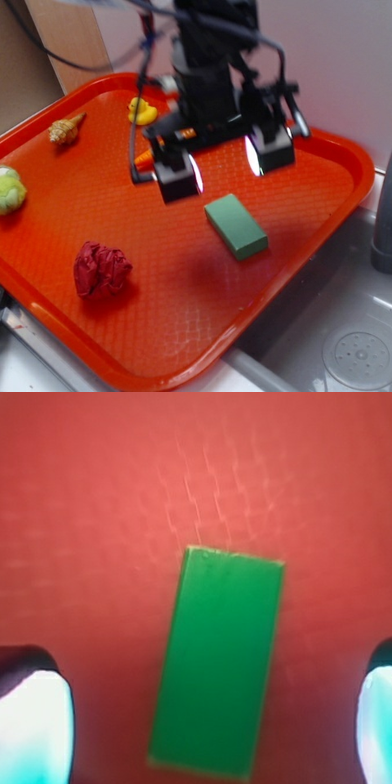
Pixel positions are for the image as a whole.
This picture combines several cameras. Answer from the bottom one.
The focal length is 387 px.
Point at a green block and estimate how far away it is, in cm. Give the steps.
Position in the image: (218, 661)
Edge pixels: (198, 772), (236, 553)
Apparent size = sqrt((236 - 198)^2 + (772 - 553)^2) = 222 px
Real size ≈ 6.4 cm
Depth = focal length * real size / apparent size = 387 * 6.4 / 222 = 11.2 cm
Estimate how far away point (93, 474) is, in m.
0.135
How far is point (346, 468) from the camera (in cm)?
13.4
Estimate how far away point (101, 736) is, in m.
0.124
